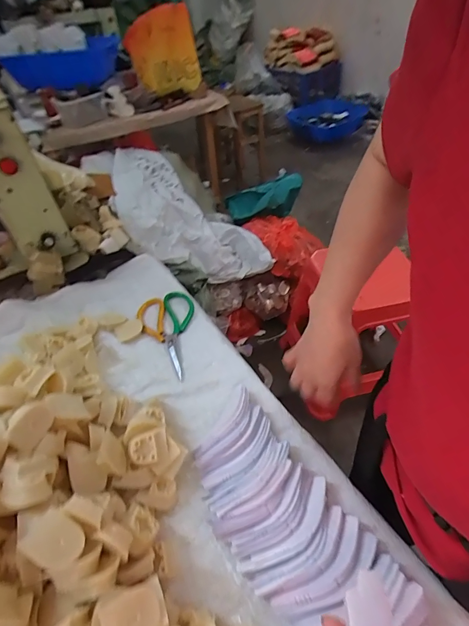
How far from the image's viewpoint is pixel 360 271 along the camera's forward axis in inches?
15.51

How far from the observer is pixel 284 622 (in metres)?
0.347

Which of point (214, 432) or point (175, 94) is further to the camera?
point (175, 94)

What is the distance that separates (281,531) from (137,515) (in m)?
0.154

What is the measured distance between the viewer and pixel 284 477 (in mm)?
420

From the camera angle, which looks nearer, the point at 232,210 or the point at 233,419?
the point at 233,419

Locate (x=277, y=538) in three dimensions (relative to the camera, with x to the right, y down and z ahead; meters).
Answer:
(0.045, 0.238, 0.382)

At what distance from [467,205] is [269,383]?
125.7 centimetres

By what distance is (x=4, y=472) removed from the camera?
349 millimetres

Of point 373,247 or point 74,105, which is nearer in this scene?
point 373,247

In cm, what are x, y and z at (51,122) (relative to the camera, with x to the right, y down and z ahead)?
(-71.0, -74.0, 140.8)

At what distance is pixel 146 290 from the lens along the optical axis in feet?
2.439

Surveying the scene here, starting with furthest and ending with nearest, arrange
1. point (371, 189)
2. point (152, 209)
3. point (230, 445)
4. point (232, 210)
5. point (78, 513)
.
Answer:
point (232, 210)
point (152, 209)
point (230, 445)
point (371, 189)
point (78, 513)

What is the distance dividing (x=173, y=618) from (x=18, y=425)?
24.3cm

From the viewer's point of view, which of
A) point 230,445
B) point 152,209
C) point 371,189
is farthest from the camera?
point 152,209

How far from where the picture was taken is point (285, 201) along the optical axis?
169.0cm

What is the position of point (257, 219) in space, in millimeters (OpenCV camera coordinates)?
(105, -417, 1622)

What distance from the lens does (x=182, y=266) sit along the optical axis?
4.047 ft

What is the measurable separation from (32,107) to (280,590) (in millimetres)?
1950

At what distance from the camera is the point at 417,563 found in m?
0.383

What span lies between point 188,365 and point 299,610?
1.116ft

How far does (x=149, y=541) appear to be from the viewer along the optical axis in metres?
0.374

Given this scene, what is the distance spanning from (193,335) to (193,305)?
70 mm
